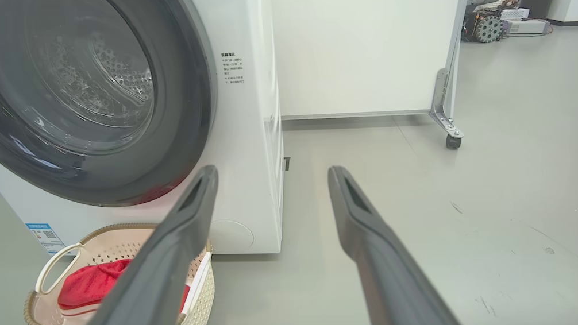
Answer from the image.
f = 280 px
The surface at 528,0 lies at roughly 2515 mm from the camera.
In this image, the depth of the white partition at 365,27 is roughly 954 mm.
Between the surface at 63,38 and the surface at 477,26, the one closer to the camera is the surface at 63,38.
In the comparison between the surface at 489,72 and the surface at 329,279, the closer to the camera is the surface at 329,279.
